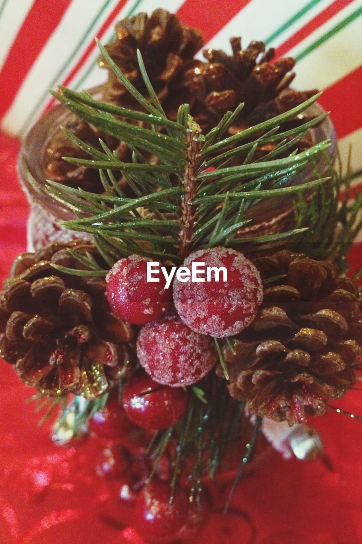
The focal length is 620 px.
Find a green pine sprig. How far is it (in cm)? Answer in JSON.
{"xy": [180, 177], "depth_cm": 14.3}
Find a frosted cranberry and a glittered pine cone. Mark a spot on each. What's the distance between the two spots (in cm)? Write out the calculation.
Frosted cranberry: pixel (220, 294), depth ≈ 14.3 cm
Glittered pine cone: pixel (297, 340), depth ≈ 15.2 cm
Difference in the image plane ≈ 2.3 cm
Depth difference = 15.2 - 14.3 = 0.9 cm
Straight-line distance = √(difference in the image plane² + depth difference²) = √(2.3² + 0.9²) = 2.5 cm
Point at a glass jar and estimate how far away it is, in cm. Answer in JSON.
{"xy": [57, 211], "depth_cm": 19.6}
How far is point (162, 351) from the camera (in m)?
0.16
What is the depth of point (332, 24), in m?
0.24
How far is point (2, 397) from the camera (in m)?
0.26
